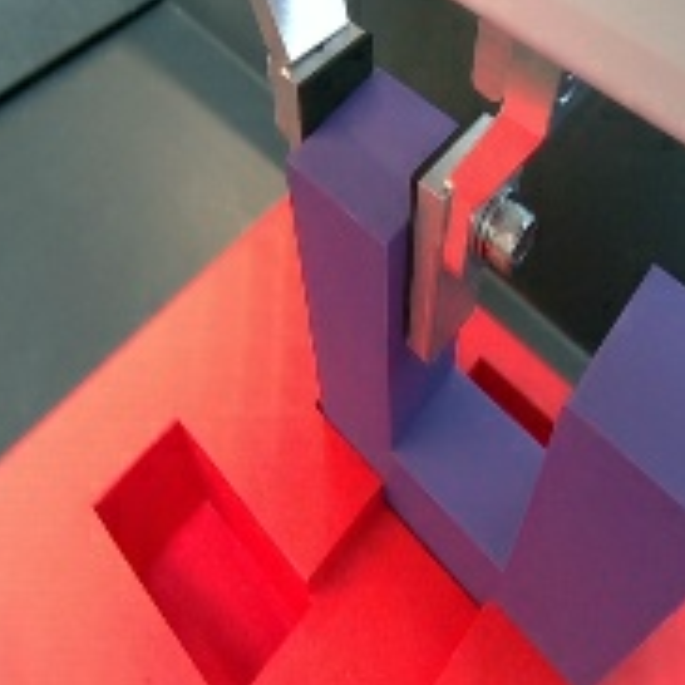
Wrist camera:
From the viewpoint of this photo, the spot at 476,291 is 144 millimeters away.
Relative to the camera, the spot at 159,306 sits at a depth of 288 millimeters.
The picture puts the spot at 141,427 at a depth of 195 millimeters.
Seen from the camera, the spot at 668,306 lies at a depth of 110 millimeters.
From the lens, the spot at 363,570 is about 179 millimeters away.
